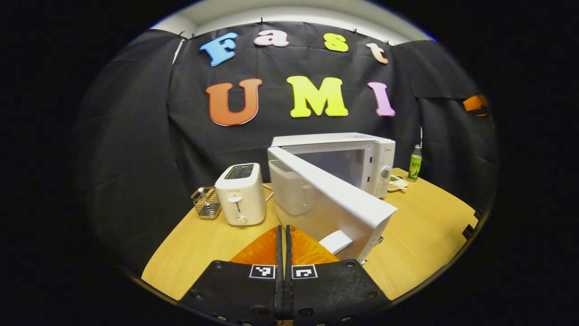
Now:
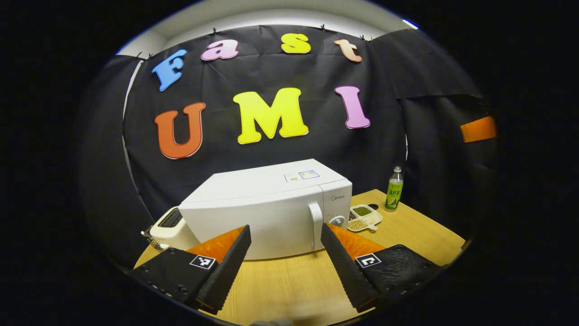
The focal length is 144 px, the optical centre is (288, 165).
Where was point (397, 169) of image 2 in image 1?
[417, 146]
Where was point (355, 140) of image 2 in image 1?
[383, 125]
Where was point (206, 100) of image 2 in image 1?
[261, 77]
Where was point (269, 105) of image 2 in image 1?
[317, 88]
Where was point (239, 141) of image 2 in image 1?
[292, 114]
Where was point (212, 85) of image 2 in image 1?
[267, 66]
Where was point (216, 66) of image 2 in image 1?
[270, 51]
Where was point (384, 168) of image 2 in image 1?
[403, 153]
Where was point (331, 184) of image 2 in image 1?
[383, 140]
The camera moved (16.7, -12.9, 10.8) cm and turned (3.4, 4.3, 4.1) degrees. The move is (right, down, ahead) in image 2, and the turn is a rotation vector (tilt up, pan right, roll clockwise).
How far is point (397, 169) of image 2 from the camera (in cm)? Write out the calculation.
Same point in image 1: (417, 146)
Lens distortion: too large to triangulate
Depth ≈ 41.2 cm
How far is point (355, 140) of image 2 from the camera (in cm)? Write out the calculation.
Same point in image 1: (383, 125)
Lens distortion: too large to triangulate
Depth ≈ 70.7 cm
